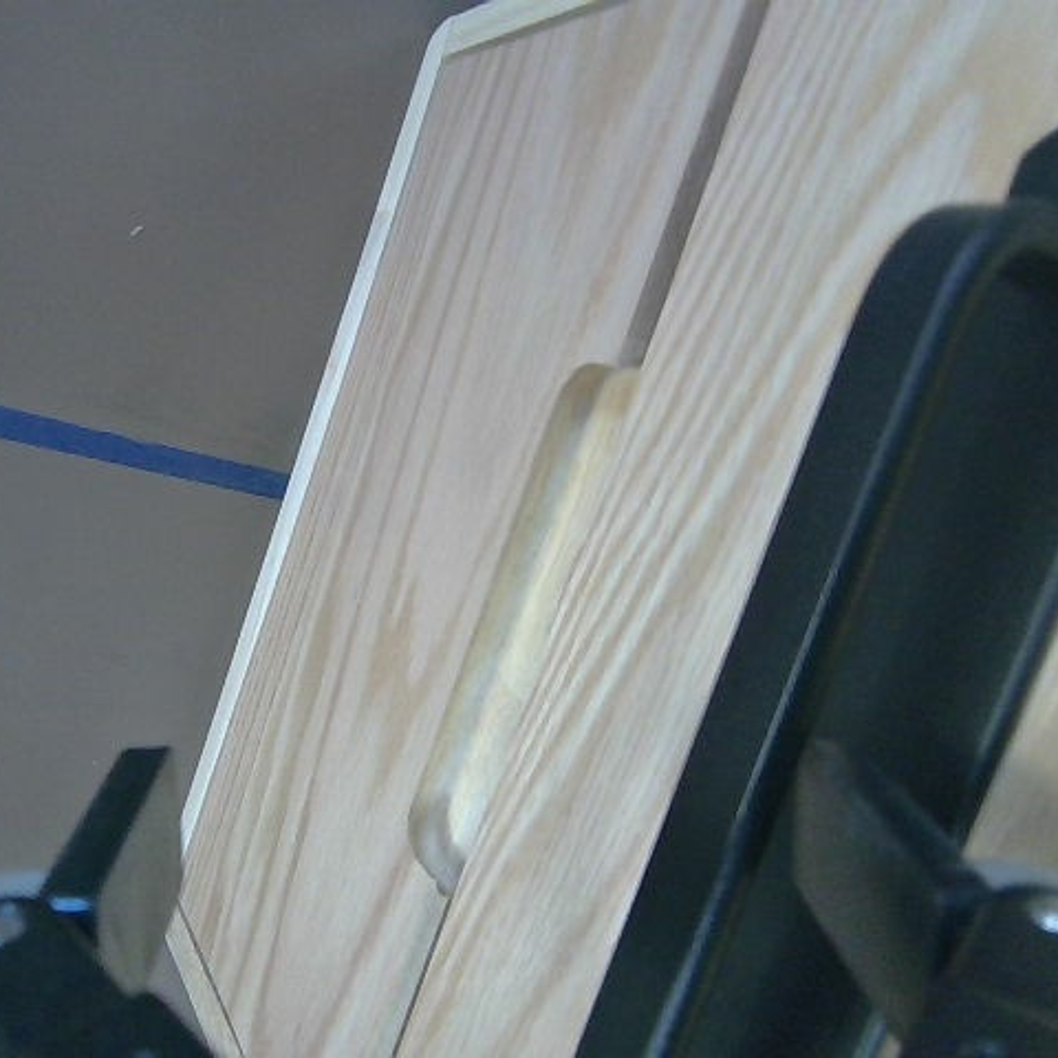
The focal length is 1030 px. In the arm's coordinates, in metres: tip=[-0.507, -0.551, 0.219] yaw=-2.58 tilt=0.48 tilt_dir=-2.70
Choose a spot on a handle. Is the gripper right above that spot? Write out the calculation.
Handle: pixel (878, 620)
Where the gripper would land: (163, 495)
Offset right in the picture: about 0.036 m
Offset up in the picture: about 0.031 m (as if seen from straight overhead; perspective puts the point's pixel below the landing spot)
Picture right, in the arm's axes = (cos(yaw), sin(yaw)) = (cos(-2.58), sin(-2.58)) = (-0.846, -0.533)
Picture up, in the arm's axes = (-sin(yaw), cos(yaw)) = (0.533, -0.846)
Move = offset right * picture right + offset up * picture up = 0.036 * (-0.846, -0.533) + 0.031 * (0.533, -0.846) = (-0.014, -0.045) m
New position = tip + move = (-0.507, -0.551) + (-0.014, -0.045) = (-0.521, -0.596) m
Length of the move = sqrt((-0.014)^2 + (-0.045)^2) = 0.047 m
Lined up (within 0.02 m)? 0.047 >= 0.02, so no
